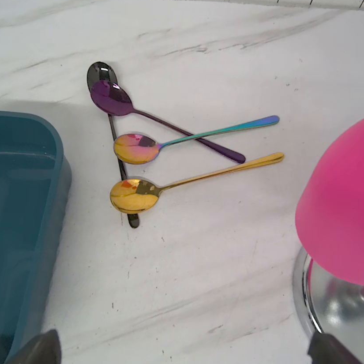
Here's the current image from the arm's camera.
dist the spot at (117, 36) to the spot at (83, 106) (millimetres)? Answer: approx 118 millimetres
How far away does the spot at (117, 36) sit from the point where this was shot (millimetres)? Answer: Close to 431 millimetres.
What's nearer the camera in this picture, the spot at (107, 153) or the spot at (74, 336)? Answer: The spot at (74, 336) is closer.
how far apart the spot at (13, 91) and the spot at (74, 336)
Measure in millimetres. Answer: That's roughly 303 millimetres.
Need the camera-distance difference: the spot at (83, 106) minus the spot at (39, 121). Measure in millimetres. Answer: The spot at (83, 106) is farther by 86 millimetres.
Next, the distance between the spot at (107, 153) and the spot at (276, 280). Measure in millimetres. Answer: Estimated: 238 millimetres.
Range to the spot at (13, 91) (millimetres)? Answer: Somewhere near 400 millimetres.
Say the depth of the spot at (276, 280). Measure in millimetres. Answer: I'd estimate 313 millimetres.
